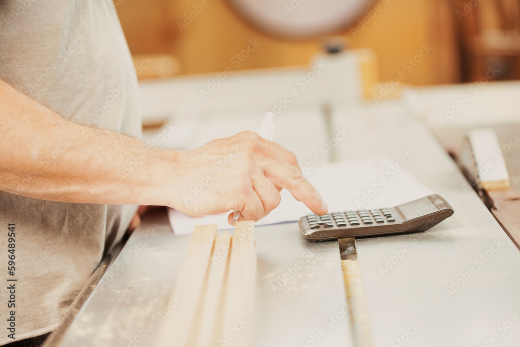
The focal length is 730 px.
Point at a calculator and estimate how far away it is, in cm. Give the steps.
Pixel: (378, 220)
Edges: (300, 230), (453, 209)
Span in the image = sqrt((453 - 300)^2 + (230 - 209)^2) = 154 px
Real span ≈ 13.1 cm
Distance = focal length * real span / span in the image = 730 * 13.1 / 154 = 62.1 cm
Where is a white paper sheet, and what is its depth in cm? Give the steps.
Pixel: (332, 190)
Edges: (172, 226), (426, 186)
Span in the image = sqrt((426 - 172)^2 + (226 - 186)^2) = 257 px
Real span ≈ 25.8 cm
Distance = focal length * real span / span in the image = 730 * 25.8 / 257 = 73.3 cm
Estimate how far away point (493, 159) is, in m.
0.728
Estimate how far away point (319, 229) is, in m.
0.616
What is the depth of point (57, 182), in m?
0.578
